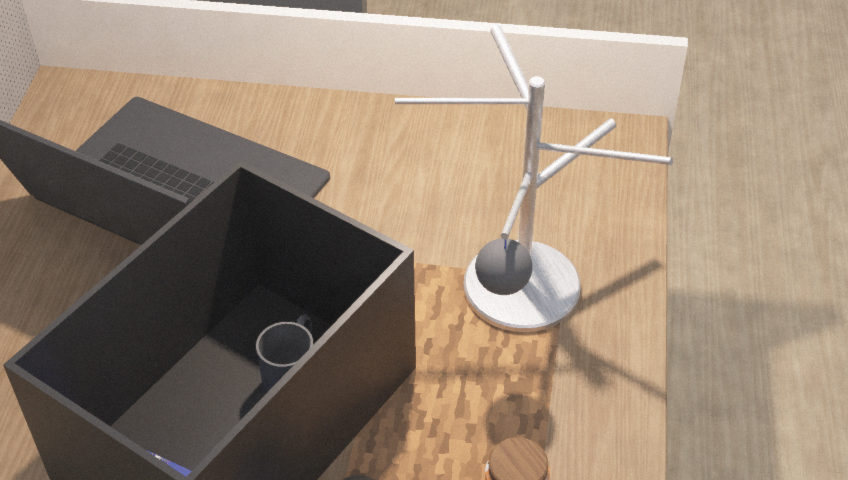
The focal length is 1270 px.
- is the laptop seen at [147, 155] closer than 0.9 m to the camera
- no
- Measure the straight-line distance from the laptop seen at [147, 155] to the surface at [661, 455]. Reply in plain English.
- The surface at [661, 455] lies at a distance from the laptop seen at [147, 155] of about 0.86 m.
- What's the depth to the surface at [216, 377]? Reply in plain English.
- The depth of the surface at [216, 377] is 1.59 m.
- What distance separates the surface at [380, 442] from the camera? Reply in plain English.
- The surface at [380, 442] has a depth from the camera of 1.53 m.
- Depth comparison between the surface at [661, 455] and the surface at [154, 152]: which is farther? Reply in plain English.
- Between the surface at [661, 455] and the surface at [154, 152], the more distant from the lens is the surface at [154, 152].
